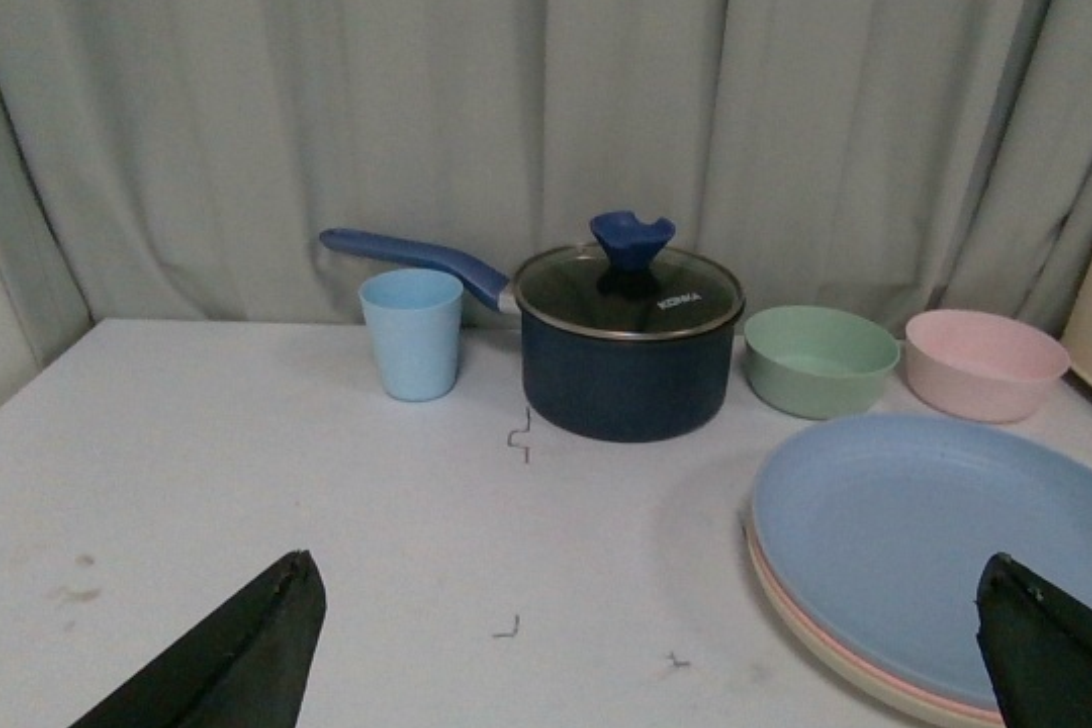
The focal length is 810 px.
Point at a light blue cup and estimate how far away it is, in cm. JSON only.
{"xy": [413, 302], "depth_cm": 62.9}
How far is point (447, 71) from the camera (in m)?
0.585
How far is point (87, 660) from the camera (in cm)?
40.7
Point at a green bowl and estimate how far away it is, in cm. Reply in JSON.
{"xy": [832, 342], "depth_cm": 67.1}
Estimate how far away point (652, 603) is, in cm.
44.3
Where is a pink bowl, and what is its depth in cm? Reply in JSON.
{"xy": [971, 379], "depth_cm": 60.1}
